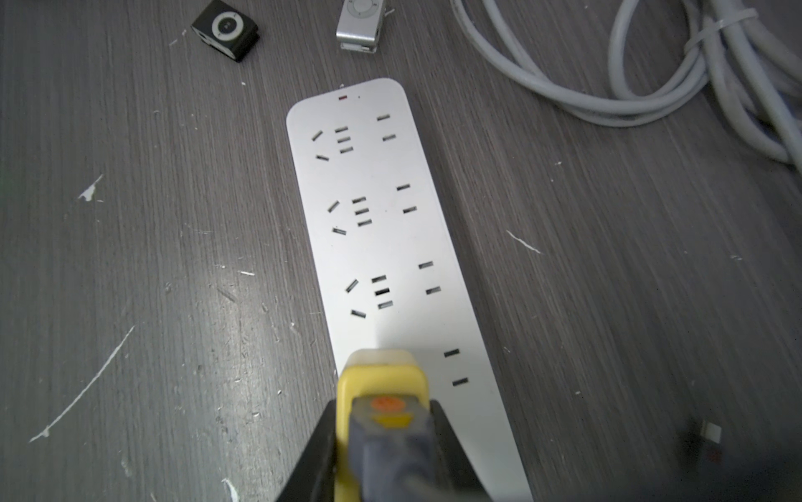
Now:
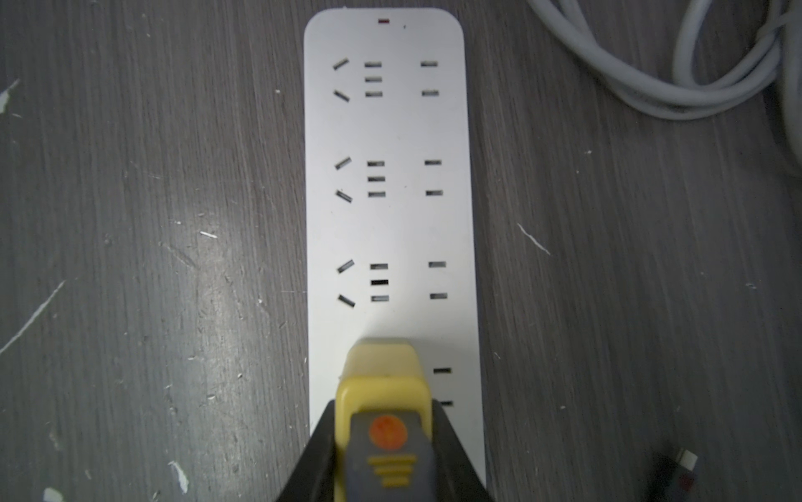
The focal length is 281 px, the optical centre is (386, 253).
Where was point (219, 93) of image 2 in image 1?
[251, 162]
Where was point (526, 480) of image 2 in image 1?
[553, 469]
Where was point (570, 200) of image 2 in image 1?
[549, 204]
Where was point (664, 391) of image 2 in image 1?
[674, 366]
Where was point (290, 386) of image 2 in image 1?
[323, 397]
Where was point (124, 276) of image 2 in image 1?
[181, 316]
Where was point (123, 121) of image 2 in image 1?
[178, 193]
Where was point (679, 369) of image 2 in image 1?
[684, 343]
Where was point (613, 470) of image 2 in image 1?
[639, 452]
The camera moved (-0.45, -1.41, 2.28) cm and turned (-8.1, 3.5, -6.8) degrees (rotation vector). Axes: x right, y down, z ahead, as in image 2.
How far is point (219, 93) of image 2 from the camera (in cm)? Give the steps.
In image 1: (251, 162)
Lens distortion: small, but non-square pixels can throw off triangulation
Depth by eye ≈ 14.5 cm
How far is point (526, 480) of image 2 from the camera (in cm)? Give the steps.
In image 1: (553, 469)
Lens distortion: small, but non-square pixels can throw off triangulation
Depth by eye ≈ 13.7 cm
